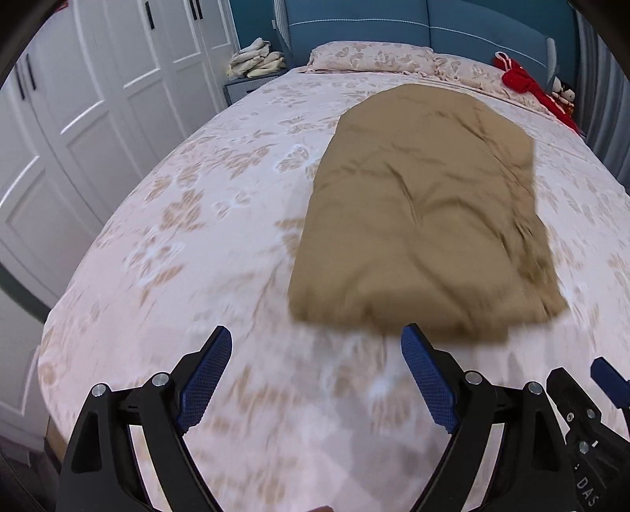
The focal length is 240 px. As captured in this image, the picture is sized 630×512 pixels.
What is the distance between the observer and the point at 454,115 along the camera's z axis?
0.663 feet

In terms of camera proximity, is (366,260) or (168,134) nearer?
(366,260)

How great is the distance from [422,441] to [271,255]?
24.9 cm

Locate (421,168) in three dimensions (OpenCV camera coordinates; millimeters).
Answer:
(89, -81, 182)

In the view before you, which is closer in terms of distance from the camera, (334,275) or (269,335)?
(334,275)

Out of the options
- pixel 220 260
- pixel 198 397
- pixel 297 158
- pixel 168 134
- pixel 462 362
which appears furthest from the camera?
pixel 168 134

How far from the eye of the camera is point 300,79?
87.2 cm

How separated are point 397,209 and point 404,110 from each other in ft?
0.480

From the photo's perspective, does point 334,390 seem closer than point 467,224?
No

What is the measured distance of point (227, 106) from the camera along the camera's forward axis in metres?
1.440

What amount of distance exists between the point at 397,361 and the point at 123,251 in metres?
0.432

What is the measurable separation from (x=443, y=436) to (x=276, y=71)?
178.4 cm

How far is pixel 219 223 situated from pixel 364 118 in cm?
23.6

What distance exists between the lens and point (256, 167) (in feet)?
1.323

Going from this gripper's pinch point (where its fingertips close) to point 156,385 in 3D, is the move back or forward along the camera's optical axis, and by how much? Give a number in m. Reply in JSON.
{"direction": "back", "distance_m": 0.068}

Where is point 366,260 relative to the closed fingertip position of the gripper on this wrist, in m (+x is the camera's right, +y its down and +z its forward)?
(0.034, -0.038, 0.032)

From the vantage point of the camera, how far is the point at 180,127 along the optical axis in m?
1.102

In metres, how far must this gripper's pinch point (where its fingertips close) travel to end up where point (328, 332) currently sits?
0.093

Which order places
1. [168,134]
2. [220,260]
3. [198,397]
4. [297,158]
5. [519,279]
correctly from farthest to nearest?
[168,134] > [297,158] > [220,260] > [519,279] > [198,397]

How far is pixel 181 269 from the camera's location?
28.2 cm

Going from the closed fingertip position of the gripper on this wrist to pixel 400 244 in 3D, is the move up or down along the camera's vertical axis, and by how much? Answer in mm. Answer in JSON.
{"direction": "up", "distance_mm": 48}

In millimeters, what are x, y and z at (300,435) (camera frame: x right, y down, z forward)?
(-13, 141, 164)

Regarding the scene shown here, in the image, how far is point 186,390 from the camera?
0.214 ft

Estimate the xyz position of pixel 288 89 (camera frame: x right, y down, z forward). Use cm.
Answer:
(-11.0, -68.2, 77.0)

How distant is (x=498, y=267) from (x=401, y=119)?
179 mm

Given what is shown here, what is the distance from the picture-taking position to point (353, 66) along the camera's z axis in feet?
2.901

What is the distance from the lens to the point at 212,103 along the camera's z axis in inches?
50.79
